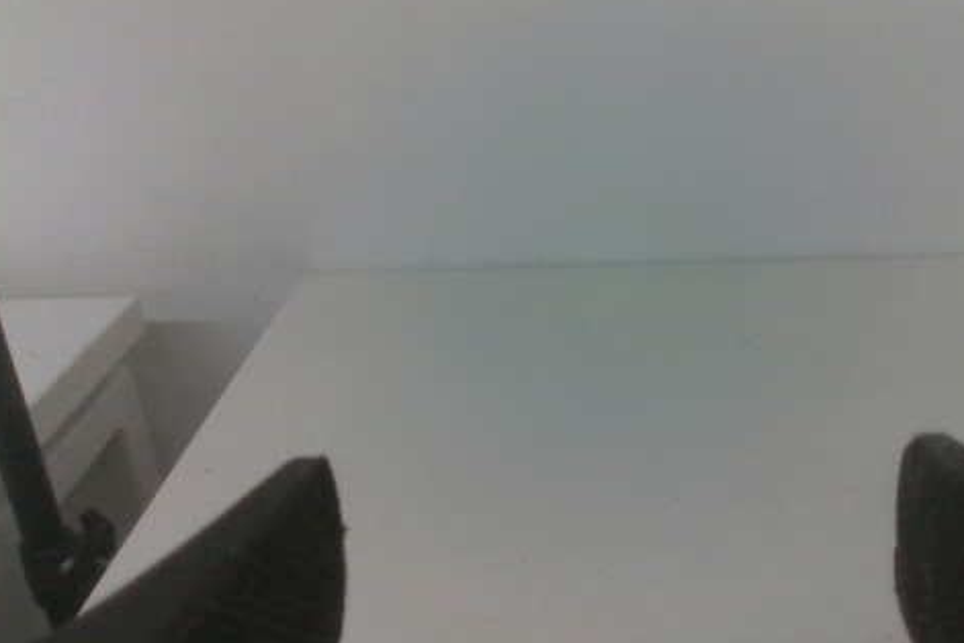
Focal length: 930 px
What's the left-right separation from the fingertips to the dark thin rod?
Left by 0.281 m.
I need the approach-axis distance from the fingertips to the dark thin rod.
Approx. 0.285 m.
